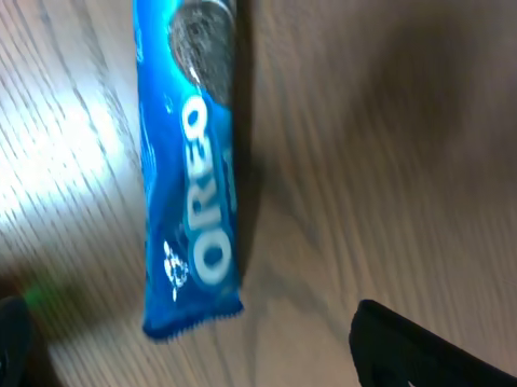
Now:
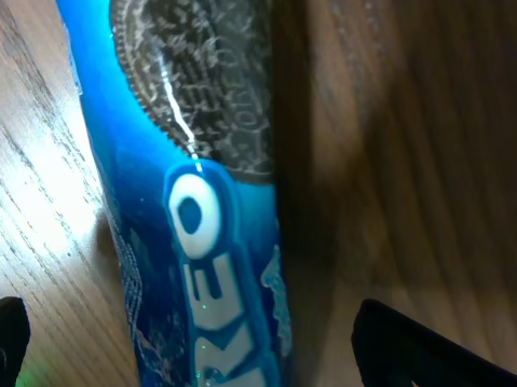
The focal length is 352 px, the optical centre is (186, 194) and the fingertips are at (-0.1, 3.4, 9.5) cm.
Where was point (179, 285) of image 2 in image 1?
[182, 154]
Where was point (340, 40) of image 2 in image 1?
[268, 55]
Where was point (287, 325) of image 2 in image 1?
[234, 190]
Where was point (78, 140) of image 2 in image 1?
[119, 96]
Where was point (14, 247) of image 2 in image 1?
[66, 163]
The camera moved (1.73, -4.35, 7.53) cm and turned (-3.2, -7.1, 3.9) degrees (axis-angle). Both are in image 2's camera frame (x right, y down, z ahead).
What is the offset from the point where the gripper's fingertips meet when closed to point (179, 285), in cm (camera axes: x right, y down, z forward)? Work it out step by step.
In image 1: (182, 154)
Lens distortion: small
Corrected for the turn = (182, 154) rotated by (3.2, 7.1, -3.9) degrees = (222, 133)
Disparity in y = 133 − 285 = -152 px
Pixels from centre = 133 − 194 = -61 px
Depth = (focal length × move down − pixels from centre × move ahead) / disparity = (352 × (-4.35) − (-61) × 7.53) / (-152) = (-1531.2 − (-459.33)) / (-152) = -1071.87 / (-152) = 7.1 cm
Right of the camera = (x − centre x) × depth / focal length = (179 − 186) × 7.1 / 352 = -0.1 cm
Down from the camera = (y − centre y) × depth / focal length = (285 − 194) × 7.1 / 352 = 1.8 cm
From the fingertips = (right, down, depth) − fingertips = (-0.1, 1.8, 7.1) − (-0.1, 3.4, 9.5) = (0.0, -1.6, -2.4) cm
If I closed now, would that point be between the fingertips? no
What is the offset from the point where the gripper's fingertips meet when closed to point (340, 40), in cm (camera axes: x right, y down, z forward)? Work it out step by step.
In image 1: (268, 55)
Lens distortion: small
Corrected for the turn = (268, 55) rotated by (3.2, 7.1, -3.9) degrees = (307, 19)
Disparity in x = 307 − 340 = -33 px
Pixels from centre = 307 − 186 = 121 px
Depth = (focal length × move right − pixels from centre × move ahead) / disparity = (352 × 1.73 − 121 × 7.53) / (-33) = (608.96 − 911.13) / (-33) = -302.17 / (-33) = 9.2 cm
Right of the camera = (x − centre x) × depth / focal length = (340 − 186) × 9.2 / 352 = 4.0 cm
Down from the camera = (y − centre y) × depth / focal length = (40 − 194) × 9.2 / 352 = -4.0 cm
From the fingertips = (right, down, depth) − fingertips = (4.0, -4.0, 9.2) − (-0.1, 3.4, 9.5) = (4.1, -7.4, -0.3) cm
If I closed now, would that point be between the fingertips? no
